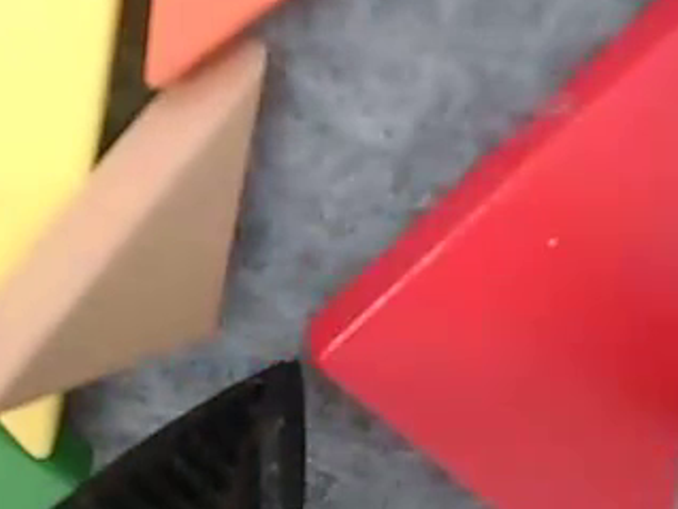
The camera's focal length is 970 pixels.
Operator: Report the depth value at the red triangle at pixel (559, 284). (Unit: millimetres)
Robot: approx. 118 mm
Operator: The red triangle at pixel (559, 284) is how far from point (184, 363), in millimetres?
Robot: approx. 48 mm
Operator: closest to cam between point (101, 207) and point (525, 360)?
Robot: point (101, 207)
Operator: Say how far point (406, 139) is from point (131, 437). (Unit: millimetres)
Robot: approx. 53 mm
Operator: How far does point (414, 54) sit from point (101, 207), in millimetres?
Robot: approx. 40 mm
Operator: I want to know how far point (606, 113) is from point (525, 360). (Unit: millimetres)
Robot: approx. 33 mm
